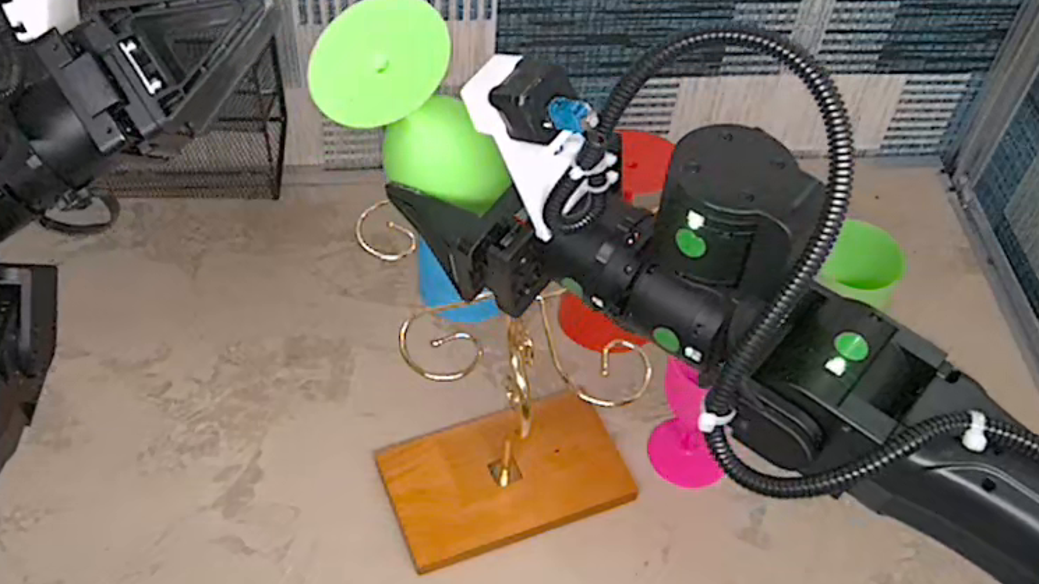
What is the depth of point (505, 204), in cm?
55.2
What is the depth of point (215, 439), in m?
1.01
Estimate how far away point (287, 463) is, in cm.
99.8
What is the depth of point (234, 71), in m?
0.55
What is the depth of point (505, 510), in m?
0.98
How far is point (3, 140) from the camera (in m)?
0.51
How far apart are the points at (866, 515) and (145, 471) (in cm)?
66.2
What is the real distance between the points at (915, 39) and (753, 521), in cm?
56.4
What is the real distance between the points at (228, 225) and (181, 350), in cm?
16.8
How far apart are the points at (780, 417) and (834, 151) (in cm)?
12.2
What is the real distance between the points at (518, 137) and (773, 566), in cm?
59.0
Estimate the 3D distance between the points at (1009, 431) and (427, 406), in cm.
62.6
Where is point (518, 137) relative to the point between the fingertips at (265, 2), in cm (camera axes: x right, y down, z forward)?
12.5, 7.0, -1.5
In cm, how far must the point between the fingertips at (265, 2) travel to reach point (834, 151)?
27.8
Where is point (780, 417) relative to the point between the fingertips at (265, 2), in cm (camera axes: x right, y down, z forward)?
24.0, 20.1, -5.1
